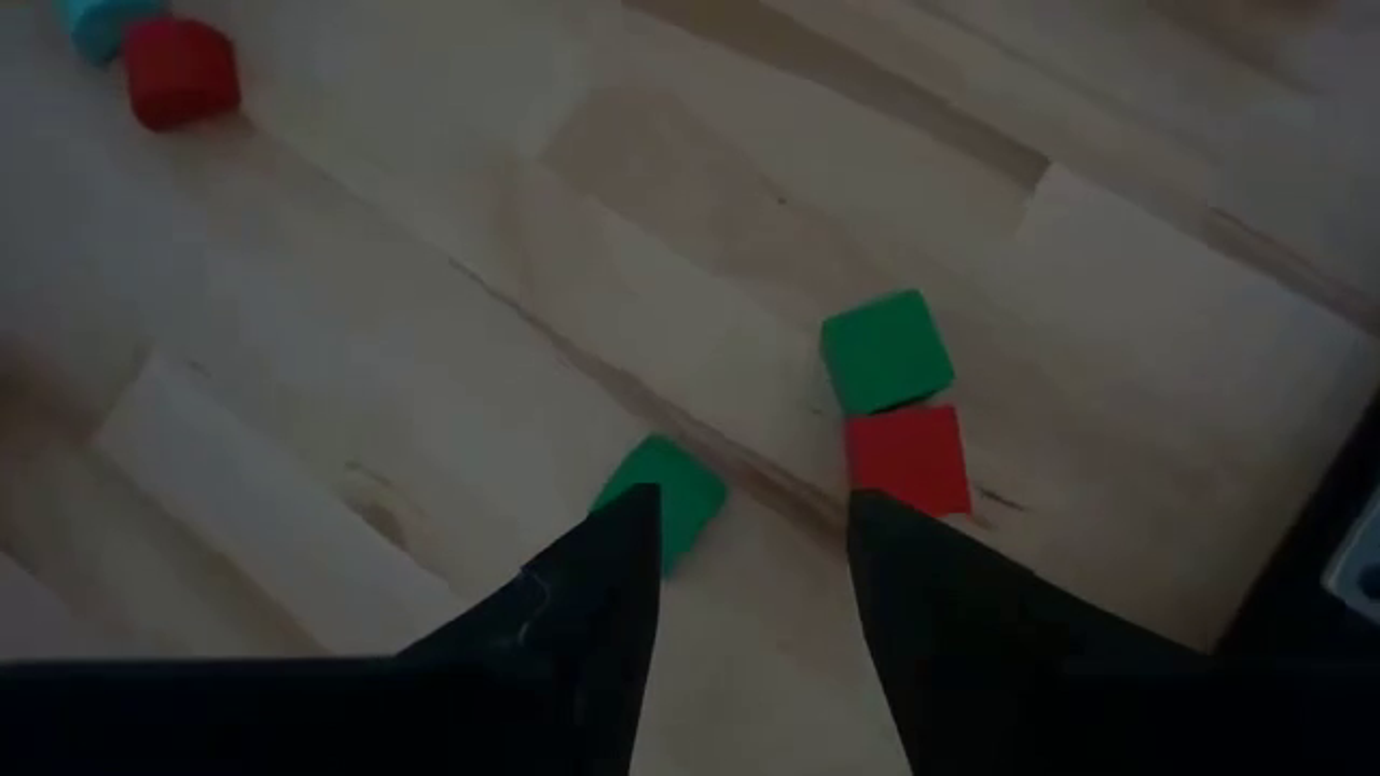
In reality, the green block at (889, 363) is 3.2 centimeters wide.
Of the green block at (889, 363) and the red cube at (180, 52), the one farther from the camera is the red cube.
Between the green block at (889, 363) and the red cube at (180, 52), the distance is 28.1 centimeters.
